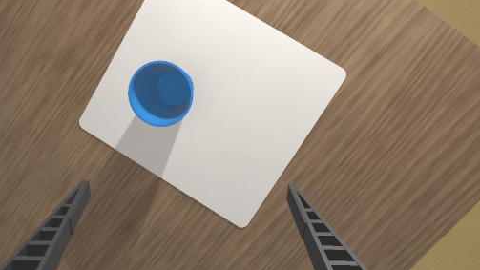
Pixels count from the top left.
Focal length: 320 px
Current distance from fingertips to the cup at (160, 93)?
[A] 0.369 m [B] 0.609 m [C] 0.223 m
A
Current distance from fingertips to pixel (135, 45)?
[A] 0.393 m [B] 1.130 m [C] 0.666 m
A
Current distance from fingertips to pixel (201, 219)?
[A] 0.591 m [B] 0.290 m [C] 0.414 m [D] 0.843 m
C
